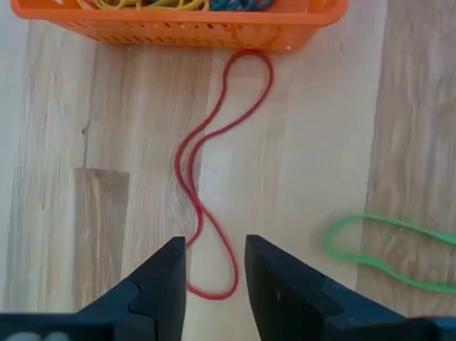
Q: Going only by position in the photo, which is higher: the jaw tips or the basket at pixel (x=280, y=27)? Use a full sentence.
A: In the photo, the basket at pixel (x=280, y=27) appears higher than the jaw tips.
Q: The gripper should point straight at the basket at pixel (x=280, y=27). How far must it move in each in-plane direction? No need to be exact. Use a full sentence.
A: Relative to where the gripper currently aims, the basket lies 3 centimetres to the right and 7 centimetres up.
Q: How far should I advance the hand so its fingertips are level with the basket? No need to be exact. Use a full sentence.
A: Ignoring sideways offset, the basket is ahead of the fingertips along the tool axis by 6 centimetres.
